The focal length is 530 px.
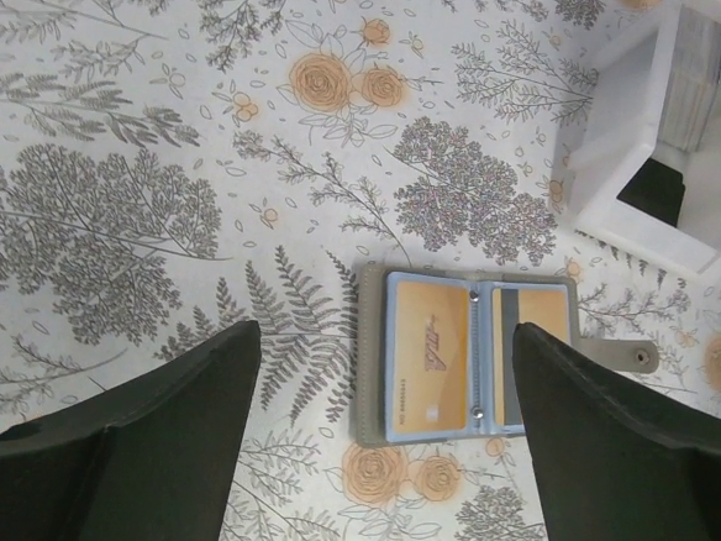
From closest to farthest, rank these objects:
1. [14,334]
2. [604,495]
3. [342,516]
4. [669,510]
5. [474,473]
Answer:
1. [669,510]
2. [604,495]
3. [14,334]
4. [342,516]
5. [474,473]

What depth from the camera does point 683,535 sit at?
0.206 feet

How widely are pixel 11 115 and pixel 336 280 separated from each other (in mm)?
192

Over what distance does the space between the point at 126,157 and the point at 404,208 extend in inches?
6.41

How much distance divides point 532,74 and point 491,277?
158 millimetres

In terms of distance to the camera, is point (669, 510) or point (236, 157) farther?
point (236, 157)

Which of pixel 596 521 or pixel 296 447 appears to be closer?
pixel 596 521

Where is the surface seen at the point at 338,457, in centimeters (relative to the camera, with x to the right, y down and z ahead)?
(-1.2, 10.7, 30.4)

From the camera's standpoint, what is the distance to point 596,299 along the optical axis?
36.8 centimetres

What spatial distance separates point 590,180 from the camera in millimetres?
337

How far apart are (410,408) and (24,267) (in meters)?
0.214

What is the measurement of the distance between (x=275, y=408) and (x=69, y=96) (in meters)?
0.203

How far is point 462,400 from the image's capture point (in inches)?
12.51

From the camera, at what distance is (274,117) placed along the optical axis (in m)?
0.324

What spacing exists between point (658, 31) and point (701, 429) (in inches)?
13.26

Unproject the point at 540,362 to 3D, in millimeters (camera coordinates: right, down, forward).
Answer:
(43, 22, 123)

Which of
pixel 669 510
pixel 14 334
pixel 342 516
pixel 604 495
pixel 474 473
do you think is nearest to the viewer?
pixel 669 510

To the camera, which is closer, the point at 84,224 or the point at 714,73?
the point at 84,224

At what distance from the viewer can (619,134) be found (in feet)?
1.047

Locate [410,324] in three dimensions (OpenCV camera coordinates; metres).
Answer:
(0.029, 0.031, 0.304)

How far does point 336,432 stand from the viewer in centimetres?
30.6

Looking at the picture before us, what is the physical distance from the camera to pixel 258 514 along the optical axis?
28.9 cm

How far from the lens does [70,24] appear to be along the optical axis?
0.988ft
